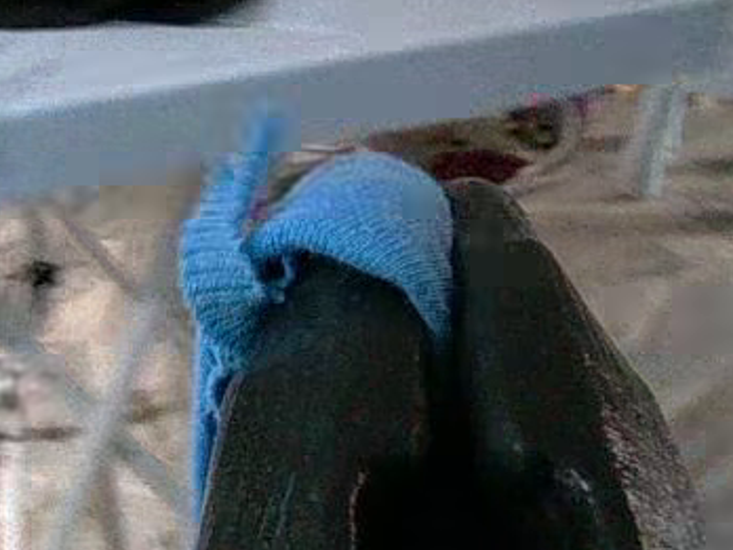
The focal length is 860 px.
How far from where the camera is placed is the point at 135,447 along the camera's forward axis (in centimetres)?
78.5

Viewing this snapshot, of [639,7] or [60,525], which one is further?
[60,525]

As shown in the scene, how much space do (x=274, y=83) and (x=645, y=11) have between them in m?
0.188

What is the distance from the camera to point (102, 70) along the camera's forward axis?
373 millimetres

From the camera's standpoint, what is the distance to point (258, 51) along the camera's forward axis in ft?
1.266

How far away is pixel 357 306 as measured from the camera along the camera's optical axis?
68mm

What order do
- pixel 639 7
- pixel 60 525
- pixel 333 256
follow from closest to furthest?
pixel 333 256 → pixel 639 7 → pixel 60 525

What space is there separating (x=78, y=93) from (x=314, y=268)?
31.2cm

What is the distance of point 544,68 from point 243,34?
0.147m

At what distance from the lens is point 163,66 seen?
0.374 meters

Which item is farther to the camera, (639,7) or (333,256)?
(639,7)

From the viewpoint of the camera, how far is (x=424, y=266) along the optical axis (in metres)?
0.072

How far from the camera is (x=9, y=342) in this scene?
67.1 centimetres

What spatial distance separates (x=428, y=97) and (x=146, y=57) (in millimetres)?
133

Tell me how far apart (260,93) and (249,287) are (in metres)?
0.315

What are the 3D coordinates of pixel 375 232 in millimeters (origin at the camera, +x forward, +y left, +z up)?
(72, -1, 4)

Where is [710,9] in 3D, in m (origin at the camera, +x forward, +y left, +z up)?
(0.426, -0.174, 0.134)

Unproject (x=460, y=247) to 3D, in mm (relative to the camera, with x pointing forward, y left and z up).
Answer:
(79, -8, 3)

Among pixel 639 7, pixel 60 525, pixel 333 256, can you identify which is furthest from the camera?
pixel 60 525

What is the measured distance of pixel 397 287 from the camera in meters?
0.070

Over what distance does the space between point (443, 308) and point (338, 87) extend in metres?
0.326

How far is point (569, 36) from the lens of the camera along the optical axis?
1.332 feet
